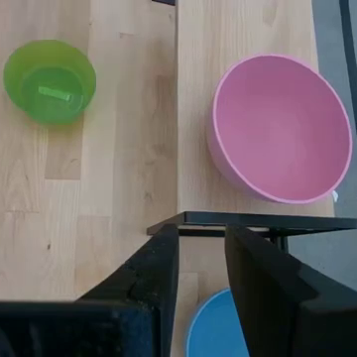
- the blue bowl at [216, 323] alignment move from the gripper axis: 58 millimeters to the right, 283 millimeters down
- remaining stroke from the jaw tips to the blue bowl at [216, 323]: 253 millimeters
